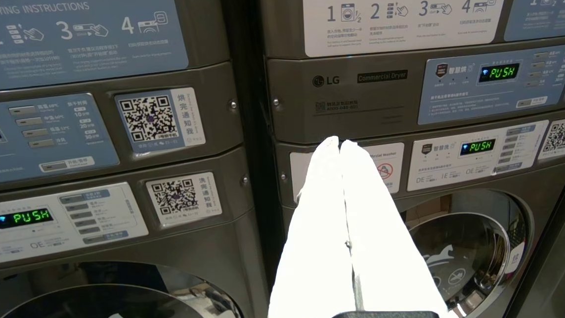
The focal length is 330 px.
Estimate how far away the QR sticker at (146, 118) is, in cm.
42.6
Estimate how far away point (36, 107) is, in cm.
38.9
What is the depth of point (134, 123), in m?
0.433
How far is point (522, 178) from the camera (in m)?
0.668
